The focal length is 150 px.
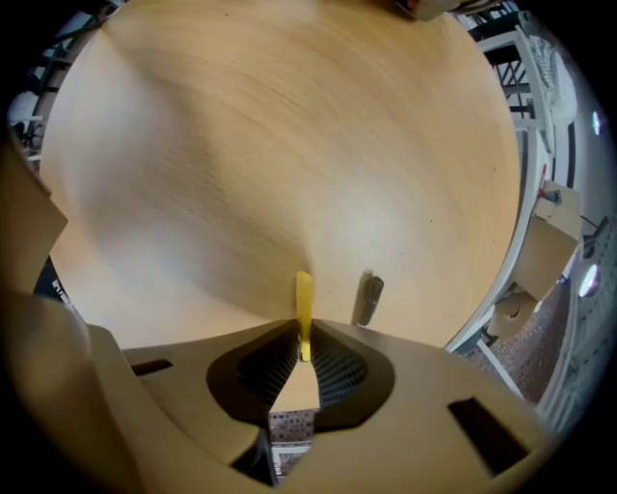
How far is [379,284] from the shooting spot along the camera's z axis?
4.82 inches

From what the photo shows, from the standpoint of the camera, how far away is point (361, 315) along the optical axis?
0.480 feet

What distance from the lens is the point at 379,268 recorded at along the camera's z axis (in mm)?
122

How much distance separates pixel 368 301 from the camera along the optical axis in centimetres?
13.2

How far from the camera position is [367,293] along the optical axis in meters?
0.13

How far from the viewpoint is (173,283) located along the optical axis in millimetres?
101

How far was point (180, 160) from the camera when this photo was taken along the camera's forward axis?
0.214ft

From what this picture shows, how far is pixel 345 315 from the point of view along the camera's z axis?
5.56 inches
